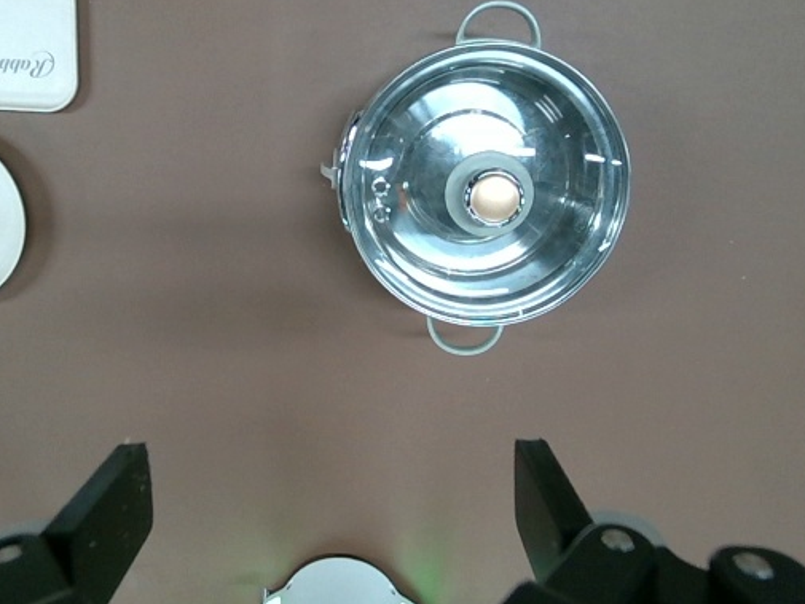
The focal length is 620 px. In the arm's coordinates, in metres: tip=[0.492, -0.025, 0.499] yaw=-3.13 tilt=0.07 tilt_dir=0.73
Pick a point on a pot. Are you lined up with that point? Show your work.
Pot: at (485, 201)
Spot straight below the gripper: (380, 224)
Error right in the picture: about 0.083 m
Error up in the picture: about 0.027 m
Picture right, in the arm's axes = (cos(yaw), sin(yaw)) = (cos(-3.13), sin(-3.13)) = (-1.000, -0.012)
Picture up, in the arm's axes = (-sin(yaw), cos(yaw)) = (0.012, -1.000)
Move = error right * picture right + error up * picture up = 0.083 * (-1.000, -0.012) + 0.027 * (0.012, -1.000) = (-0.083, -0.028) m
New position = tip + move = (0.492, -0.025) + (-0.083, -0.028) = (0.409, -0.053) m
Length of the move = sqrt((-0.083)^2 + (-0.028)^2) = 0.088 m
Lined up (within 0.02 m)? 0.088 >= 0.02, so no
